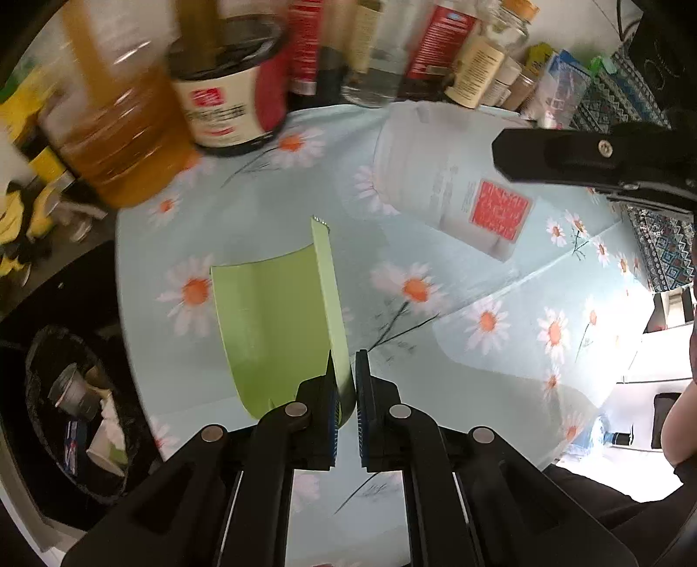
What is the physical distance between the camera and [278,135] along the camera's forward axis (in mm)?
223

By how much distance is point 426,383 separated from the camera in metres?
0.20

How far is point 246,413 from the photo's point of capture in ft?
0.56

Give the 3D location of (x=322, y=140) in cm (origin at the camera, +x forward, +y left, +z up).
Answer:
(23.1, 2.7, 14.7)

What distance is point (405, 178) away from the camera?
0.10 meters

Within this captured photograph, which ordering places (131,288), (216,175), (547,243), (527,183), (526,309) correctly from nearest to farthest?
(527,183)
(131,288)
(216,175)
(526,309)
(547,243)

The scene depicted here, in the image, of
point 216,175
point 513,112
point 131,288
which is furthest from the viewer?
point 513,112

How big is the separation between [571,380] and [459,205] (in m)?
0.29

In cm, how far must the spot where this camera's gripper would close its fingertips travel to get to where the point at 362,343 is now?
6.7

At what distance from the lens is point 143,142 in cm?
14.1

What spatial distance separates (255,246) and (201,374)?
0.11m

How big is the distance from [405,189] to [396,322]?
12.3 centimetres

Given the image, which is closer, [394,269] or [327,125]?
[394,269]

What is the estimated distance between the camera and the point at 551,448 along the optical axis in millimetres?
203

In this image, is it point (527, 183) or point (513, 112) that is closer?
point (527, 183)

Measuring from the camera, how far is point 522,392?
0.21 m

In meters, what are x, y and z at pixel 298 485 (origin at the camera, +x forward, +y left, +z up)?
(0.165, 0.039, -0.148)

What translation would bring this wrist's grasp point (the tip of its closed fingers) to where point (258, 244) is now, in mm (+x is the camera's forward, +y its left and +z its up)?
(70, 71, 72)

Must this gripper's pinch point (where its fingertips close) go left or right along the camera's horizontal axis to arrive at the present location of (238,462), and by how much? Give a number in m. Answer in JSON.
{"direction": "left", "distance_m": 0.030}

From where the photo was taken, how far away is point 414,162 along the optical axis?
9.5 cm

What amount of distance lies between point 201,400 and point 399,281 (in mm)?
180

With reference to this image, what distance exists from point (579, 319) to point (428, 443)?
326mm

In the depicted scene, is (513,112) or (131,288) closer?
(131,288)

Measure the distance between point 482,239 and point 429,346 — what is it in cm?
12.8

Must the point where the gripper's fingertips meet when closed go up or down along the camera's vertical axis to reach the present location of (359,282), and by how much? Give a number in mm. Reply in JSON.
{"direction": "up", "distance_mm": 42}

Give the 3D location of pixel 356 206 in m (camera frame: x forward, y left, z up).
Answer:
(0.221, -0.005, 0.073)

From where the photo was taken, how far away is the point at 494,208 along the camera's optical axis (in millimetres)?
85
